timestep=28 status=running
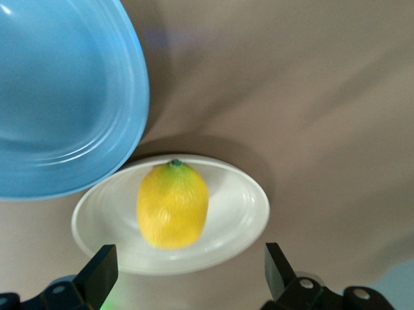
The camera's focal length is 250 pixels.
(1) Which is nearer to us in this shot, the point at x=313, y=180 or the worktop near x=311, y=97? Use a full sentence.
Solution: Between the point at x=313, y=180 and the worktop near x=311, y=97, the lens is nearest to the worktop near x=311, y=97.
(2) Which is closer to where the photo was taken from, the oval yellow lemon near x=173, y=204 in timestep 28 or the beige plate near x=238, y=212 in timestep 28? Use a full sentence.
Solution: Of the oval yellow lemon near x=173, y=204 in timestep 28 and the beige plate near x=238, y=212 in timestep 28, the shallower in depth is the oval yellow lemon.
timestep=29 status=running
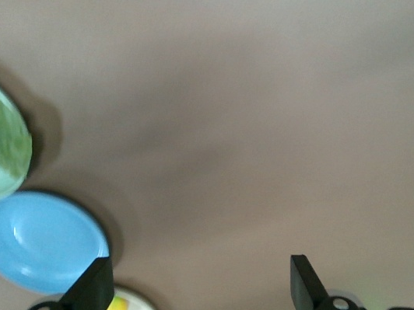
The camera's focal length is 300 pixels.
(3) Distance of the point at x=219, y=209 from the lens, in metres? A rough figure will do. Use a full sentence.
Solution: The estimated depth of the point at x=219, y=209 from the camera is 0.45m.
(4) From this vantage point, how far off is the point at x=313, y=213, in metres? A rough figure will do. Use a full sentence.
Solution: The depth of the point at x=313, y=213 is 0.44m.
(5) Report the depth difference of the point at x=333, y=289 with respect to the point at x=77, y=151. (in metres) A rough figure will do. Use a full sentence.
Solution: The additional distance from the camera to the point at x=333, y=289, beyond the point at x=77, y=151, is 0.07m.
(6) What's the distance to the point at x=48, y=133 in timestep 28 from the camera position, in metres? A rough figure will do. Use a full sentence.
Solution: The estimated depth of the point at x=48, y=133 in timestep 28 from the camera is 0.19m.
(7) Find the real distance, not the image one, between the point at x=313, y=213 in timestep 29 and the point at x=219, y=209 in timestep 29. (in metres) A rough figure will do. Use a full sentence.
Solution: Measured in 3D, the distance from the point at x=313, y=213 in timestep 29 to the point at x=219, y=209 in timestep 29 is 0.14m.
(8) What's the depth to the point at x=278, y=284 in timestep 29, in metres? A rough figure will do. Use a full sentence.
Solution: The point at x=278, y=284 in timestep 29 sits 0.51m from the camera.
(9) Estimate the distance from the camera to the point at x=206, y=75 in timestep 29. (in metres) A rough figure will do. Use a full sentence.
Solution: In camera coordinates, the point at x=206, y=75 in timestep 29 has a depth of 0.37m.
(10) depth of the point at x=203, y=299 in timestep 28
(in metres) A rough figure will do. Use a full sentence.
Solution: From the lens, the point at x=203, y=299 in timestep 28 is about 0.48m away.
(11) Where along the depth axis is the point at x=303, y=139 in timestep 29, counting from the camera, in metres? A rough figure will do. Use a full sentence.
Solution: Measured from the camera, the point at x=303, y=139 in timestep 29 is 0.39m away.
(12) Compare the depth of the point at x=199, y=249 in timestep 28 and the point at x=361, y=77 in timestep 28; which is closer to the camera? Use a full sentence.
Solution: Of the point at x=361, y=77 in timestep 28 and the point at x=199, y=249 in timestep 28, the one nearer the lens is the point at x=361, y=77 in timestep 28.
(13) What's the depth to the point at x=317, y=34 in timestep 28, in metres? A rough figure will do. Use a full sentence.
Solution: Measured from the camera, the point at x=317, y=34 in timestep 28 is 0.18m away.
